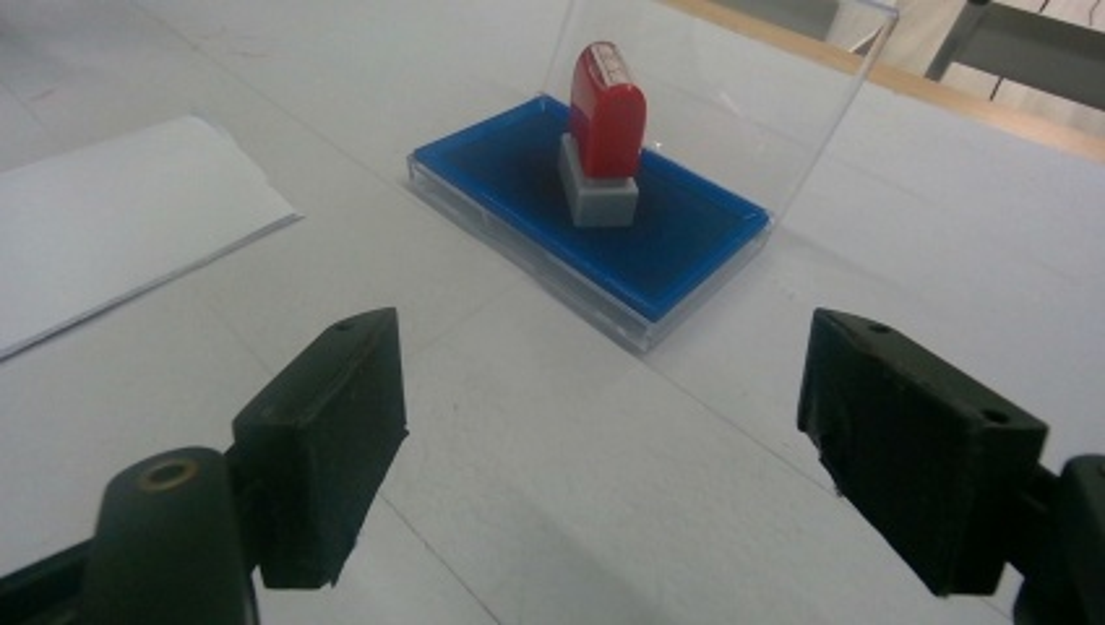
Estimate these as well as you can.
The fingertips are 7.1 cm off the table.
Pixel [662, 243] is 1.6 cm above the table.
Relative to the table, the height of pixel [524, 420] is 0.0 cm.
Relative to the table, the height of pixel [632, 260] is 1.6 cm.
